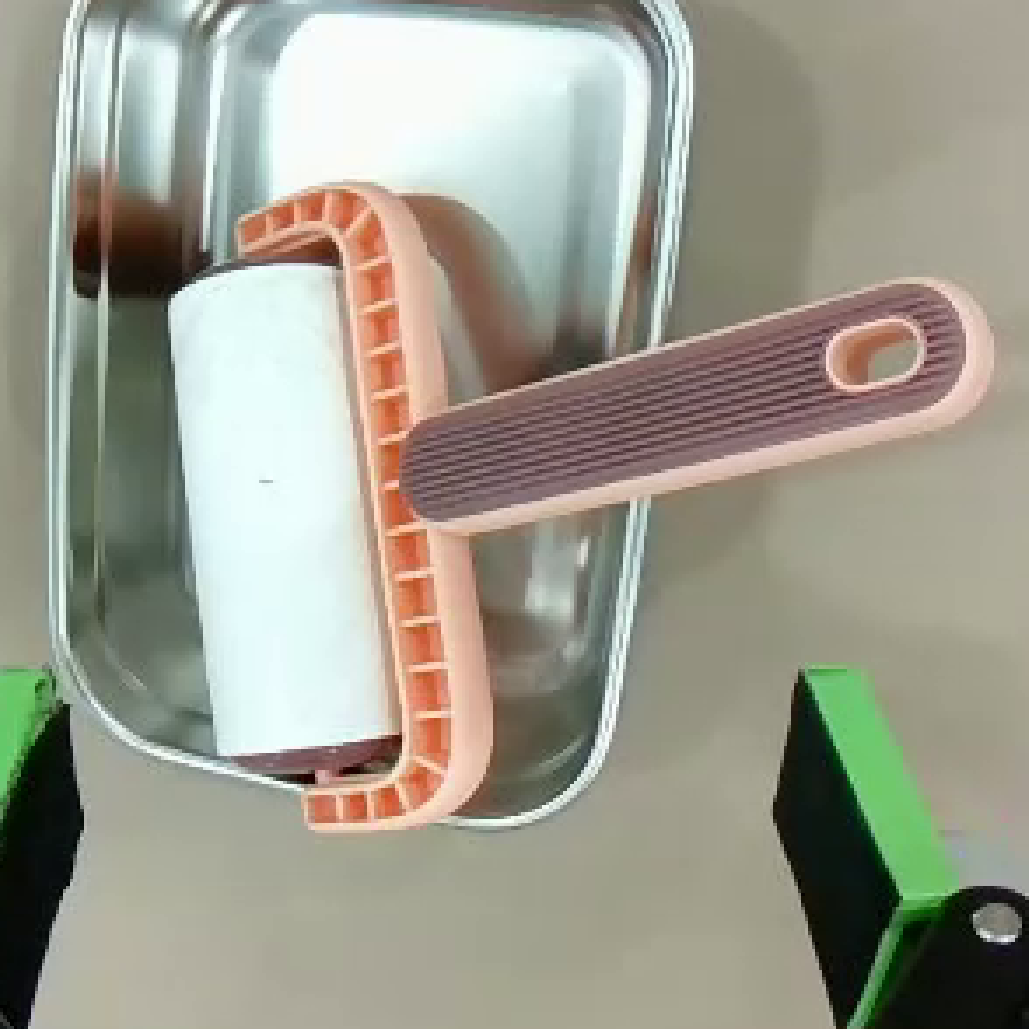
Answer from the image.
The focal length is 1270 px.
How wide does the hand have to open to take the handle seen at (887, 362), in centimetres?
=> 2.4 cm.
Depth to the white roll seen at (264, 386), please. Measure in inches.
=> 10.0 in.
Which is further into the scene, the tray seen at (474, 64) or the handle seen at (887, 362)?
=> The tray.
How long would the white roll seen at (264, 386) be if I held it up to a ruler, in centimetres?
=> 10.3 cm.
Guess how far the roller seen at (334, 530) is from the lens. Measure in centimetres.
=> 25.0 cm.
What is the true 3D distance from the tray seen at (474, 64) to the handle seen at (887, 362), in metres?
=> 0.130 m.
